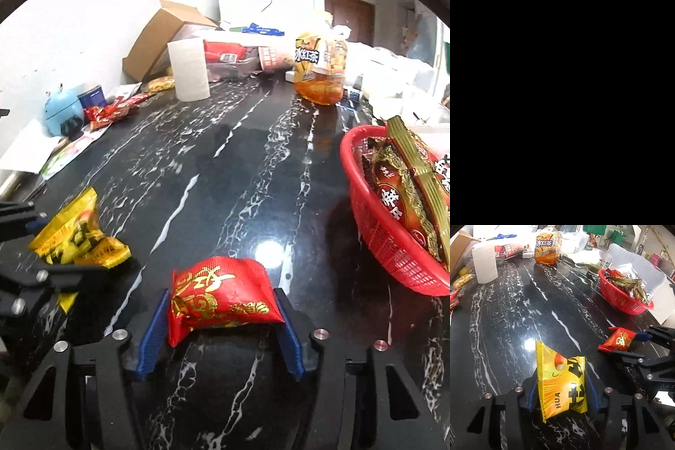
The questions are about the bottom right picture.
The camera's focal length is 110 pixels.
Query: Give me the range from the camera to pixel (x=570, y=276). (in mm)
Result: 300 mm from the camera.
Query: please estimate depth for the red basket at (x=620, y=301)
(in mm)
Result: Estimated at 203 mm.
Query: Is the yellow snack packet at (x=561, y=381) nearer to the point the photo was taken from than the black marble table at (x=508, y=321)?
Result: Yep.
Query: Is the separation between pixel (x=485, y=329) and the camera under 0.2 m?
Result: Yep.
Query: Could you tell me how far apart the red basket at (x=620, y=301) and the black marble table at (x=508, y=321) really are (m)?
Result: Just about 0.230 m.
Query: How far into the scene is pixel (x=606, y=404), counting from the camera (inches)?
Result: Estimated at 2.3 in.
